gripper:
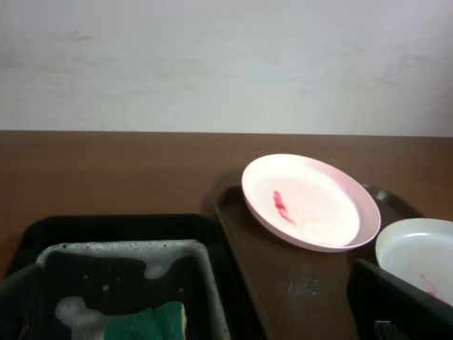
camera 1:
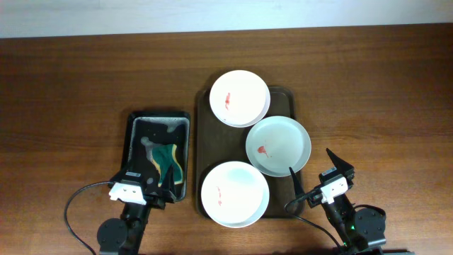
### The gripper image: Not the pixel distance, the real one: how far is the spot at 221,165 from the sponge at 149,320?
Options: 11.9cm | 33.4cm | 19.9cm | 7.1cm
33.4cm

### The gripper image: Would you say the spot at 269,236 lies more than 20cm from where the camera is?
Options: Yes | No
Yes

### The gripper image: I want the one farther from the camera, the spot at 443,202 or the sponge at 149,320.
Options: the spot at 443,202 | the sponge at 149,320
the spot at 443,202

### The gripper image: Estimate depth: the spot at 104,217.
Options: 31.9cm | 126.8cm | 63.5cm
31.9cm

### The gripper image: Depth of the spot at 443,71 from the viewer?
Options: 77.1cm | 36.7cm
77.1cm

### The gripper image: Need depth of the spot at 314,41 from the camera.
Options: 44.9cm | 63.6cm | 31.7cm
63.6cm

